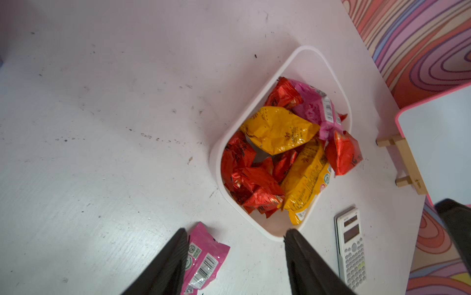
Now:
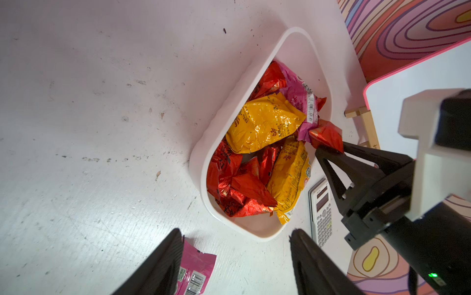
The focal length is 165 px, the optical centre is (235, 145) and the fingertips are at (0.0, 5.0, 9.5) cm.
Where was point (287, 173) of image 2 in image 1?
[302, 174]
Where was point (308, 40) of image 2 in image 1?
[320, 57]
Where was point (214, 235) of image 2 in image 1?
[230, 231]
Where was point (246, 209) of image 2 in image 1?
[255, 197]
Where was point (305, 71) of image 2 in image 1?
[320, 84]
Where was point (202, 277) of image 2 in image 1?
[214, 261]
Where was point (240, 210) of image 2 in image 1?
[249, 198]
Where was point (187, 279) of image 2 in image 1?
[201, 259]
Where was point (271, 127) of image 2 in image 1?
[285, 131]
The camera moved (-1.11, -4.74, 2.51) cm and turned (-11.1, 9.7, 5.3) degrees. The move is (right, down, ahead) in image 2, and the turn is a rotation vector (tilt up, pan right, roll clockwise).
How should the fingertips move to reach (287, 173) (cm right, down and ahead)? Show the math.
In image 1: (302, 174)
Lens distortion: small
Without the rotation = (302, 174) rotated by (11.1, -9.7, -5.3) degrees = (271, 136)
Disparity in y = 136 - 173 = -37 px
Pixels from centre = 136 - 145 = -9 px
Depth = (focal length · move down - pixels from centre · move ahead) / disparity = (165 · (-4.74) - (-9) · 2.51) / (-37) = (-782.1 - (-22.59)) / (-37) = -759.51 / (-37) = 20.5 cm
Right of the camera ≈ 6.4 cm
Down from the camera ≈ 3.3 cm
From the fingertips = (right, down, depth) - fingertips = (6.4, 3.3, 20.5) - (0.0, 5.0, 9.5) = (6.4, -1.7, 11.0) cm
Between the fingers? no
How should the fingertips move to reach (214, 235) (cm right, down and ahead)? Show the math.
In image 1: (230, 231)
Lens distortion: small
Without the rotation = (230, 231) rotated by (11.1, -9.7, -5.3) degrees = (209, 196)
Disparity in y = 196 - 235 = -39 px
Pixels from centre = 196 - 145 = 51 px
Depth = (focal length · move down - pixels from centre · move ahead) / disparity = (165 · (-4.74) - 51 · 2.51) / (-39) = (-782.1 - 128.01) / (-39) = -910.11 / (-39) = 23.3 cm
Right of the camera ≈ -3.0 cm
Down from the camera ≈ 11.9 cm
From the fingertips = (right, down, depth) - fingertips = (-3.0, 11.9, 23.3) - (0.0, 5.0, 9.5) = (-3.0, 6.9, 13.8) cm
Between the fingers? no
